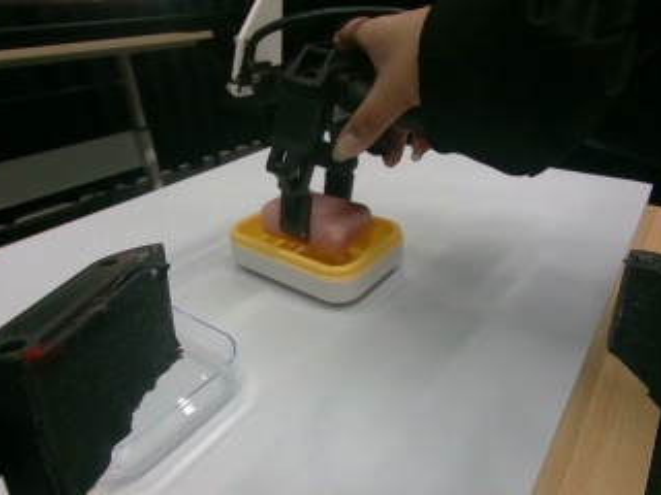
Question: What's the front-to-back distance from point (560, 93) to point (176, 128), relative to the camera? Report lengths in m.
Answer: 2.03

Question: How far from the camera would you say point (575, 267) is? Report lengths in m.
Answer: 0.36

Question: Who's farther from the camera here, point (203, 102) or point (356, 85)?
Answer: point (203, 102)

Question: Please compute the straight-line distance between point (145, 93) and point (575, 267). Report lengths in m.
Answer: 2.13

Question: How far off is point (356, 85) from point (560, 93)? Report lengths in m.
Answer: 0.14

Question: Find the distance between point (52, 133) and the camera. Report lengths in m.
Answer: 1.82

